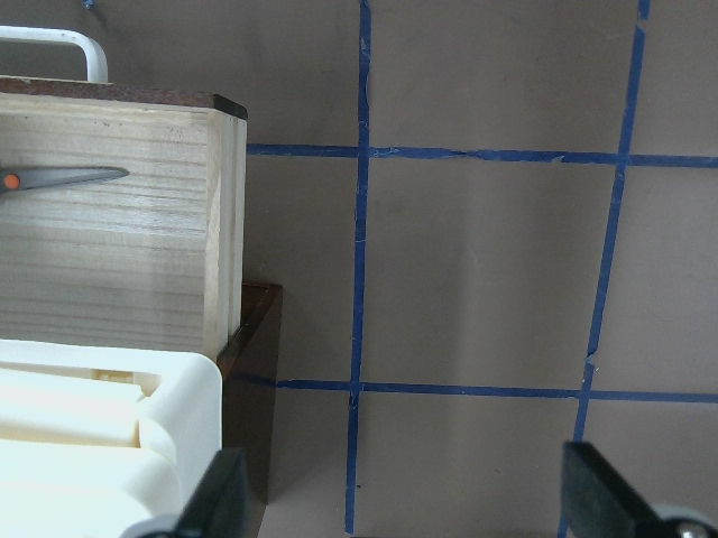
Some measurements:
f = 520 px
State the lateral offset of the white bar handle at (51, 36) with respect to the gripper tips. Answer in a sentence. Measured sideways from the fingers, the position of the white bar handle at (51, 36) is 206 mm to the left.
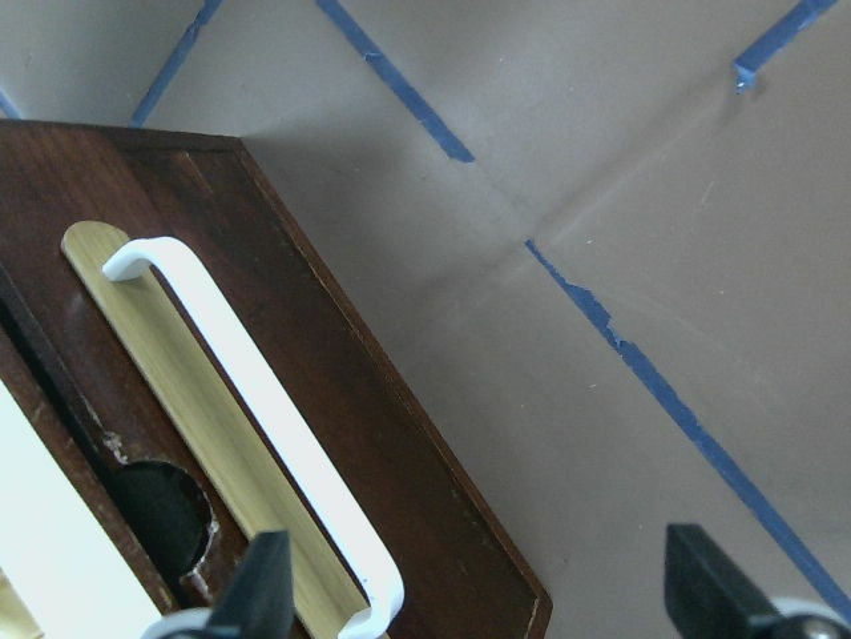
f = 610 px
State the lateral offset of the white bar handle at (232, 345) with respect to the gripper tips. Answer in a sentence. Measured sideways from the fingers, the position of the white bar handle at (232, 345) is 80 mm to the left.
